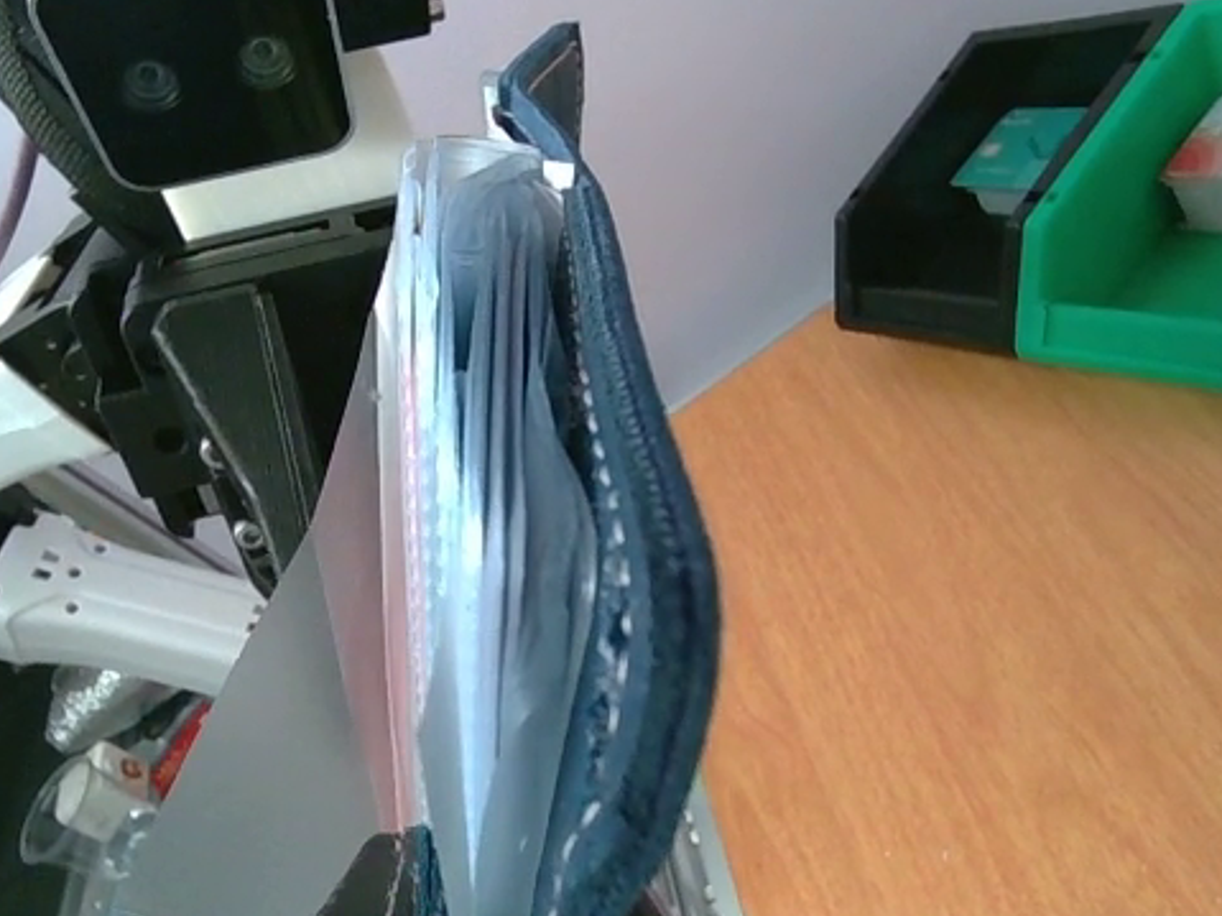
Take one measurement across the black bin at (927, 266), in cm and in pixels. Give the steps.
Real span ≈ 18.8 cm
Opposite edges: (901, 336), (1050, 23)
Apparent span = √((1050 - 901)² + (336 - 23)²) = 347 px
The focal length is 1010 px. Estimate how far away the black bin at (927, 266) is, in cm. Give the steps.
Depth = focal length · real span / apparent span = 1010 · 18.8 / 347 = 54.7 cm
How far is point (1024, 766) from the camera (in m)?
0.417
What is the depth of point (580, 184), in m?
0.085
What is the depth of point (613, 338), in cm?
7.3
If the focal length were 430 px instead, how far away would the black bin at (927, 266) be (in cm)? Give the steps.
Depth = focal length · real span / apparent span = 430 · 18.8 / 347 = 23.3 cm
